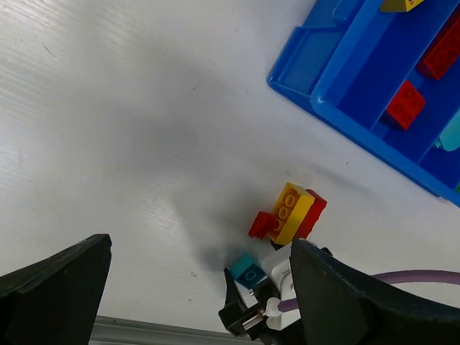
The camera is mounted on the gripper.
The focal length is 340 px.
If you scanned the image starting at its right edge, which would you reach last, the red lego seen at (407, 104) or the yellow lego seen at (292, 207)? The yellow lego
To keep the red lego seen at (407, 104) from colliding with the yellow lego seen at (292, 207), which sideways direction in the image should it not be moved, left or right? Left
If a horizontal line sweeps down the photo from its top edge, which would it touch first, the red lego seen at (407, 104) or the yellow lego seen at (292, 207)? The red lego
